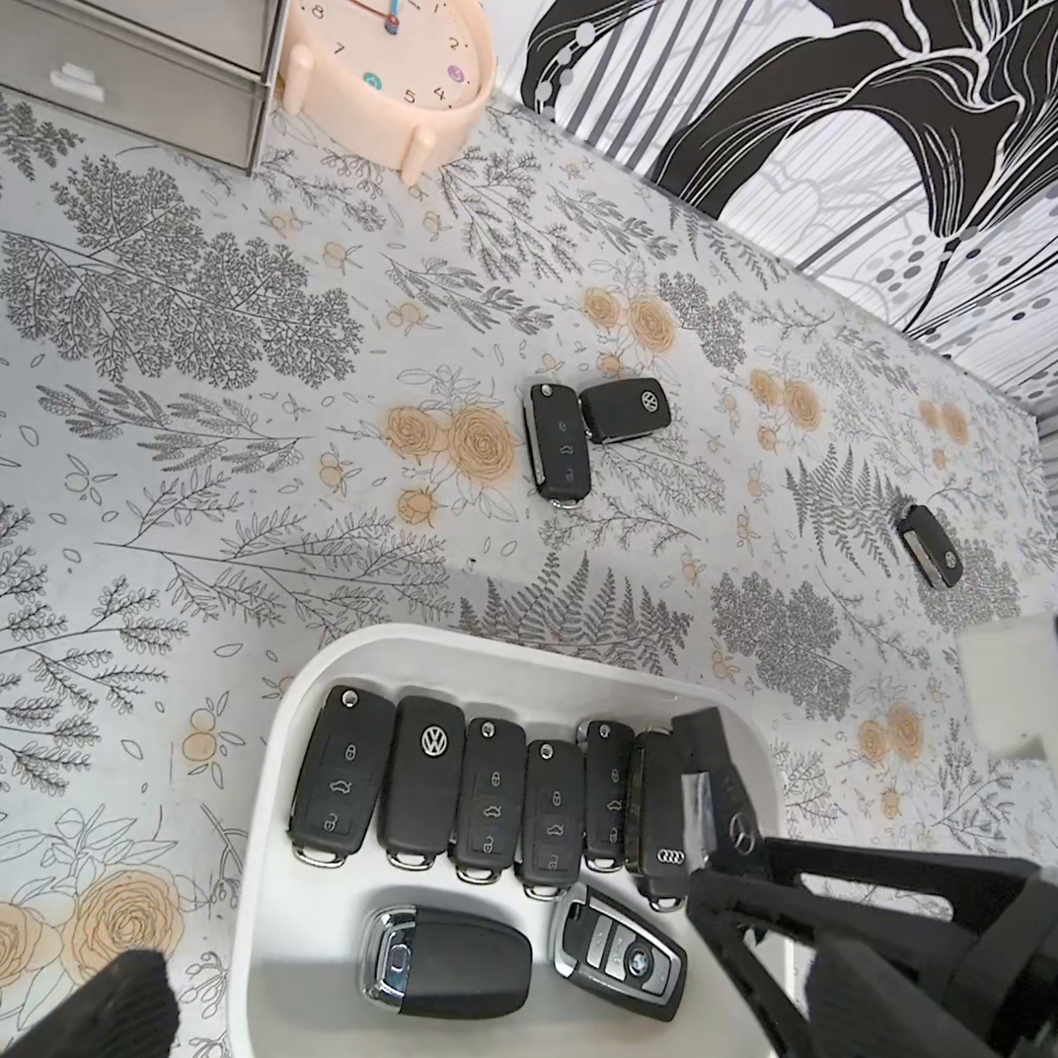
If you trim the photo inward from its right edge, which gets cut off first, the buttoned fob at (x=557, y=771) or the black car key at (x=345, y=758)?
1) the black car key
2) the buttoned fob
2)
Asked to hand over the left-hand one of the two as seen in the picture, which would you give, the buttoned fob at (x=557, y=771) or the black car key at (x=345, y=758)?
1) the buttoned fob
2) the black car key
2)
